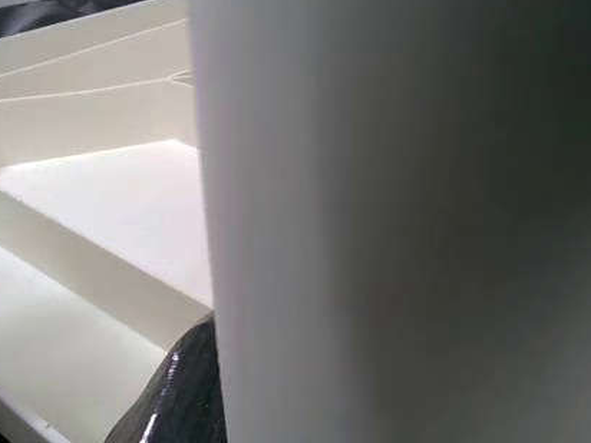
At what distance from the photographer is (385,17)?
4.5cm

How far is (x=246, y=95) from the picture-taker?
5.3 centimetres

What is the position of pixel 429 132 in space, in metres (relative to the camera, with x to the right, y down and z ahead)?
(0.011, -0.007, 0.047)

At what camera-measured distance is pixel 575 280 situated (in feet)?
0.16

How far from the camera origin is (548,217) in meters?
0.05

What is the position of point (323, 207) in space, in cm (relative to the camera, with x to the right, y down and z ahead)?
(0.3, -0.1, 5.2)

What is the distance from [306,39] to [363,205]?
0.01 meters

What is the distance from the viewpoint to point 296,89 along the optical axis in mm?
50

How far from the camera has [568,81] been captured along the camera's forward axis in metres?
0.04

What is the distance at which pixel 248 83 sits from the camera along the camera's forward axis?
0.05 m

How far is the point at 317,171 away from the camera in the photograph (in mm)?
51

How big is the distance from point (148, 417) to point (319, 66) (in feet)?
0.13

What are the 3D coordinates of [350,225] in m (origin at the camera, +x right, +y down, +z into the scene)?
(0.005, 0.000, 0.052)

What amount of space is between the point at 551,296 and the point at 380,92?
0.077 ft

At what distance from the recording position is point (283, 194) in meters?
0.05

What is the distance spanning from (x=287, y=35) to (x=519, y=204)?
0.94 inches

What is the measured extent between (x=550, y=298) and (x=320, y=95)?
27 mm
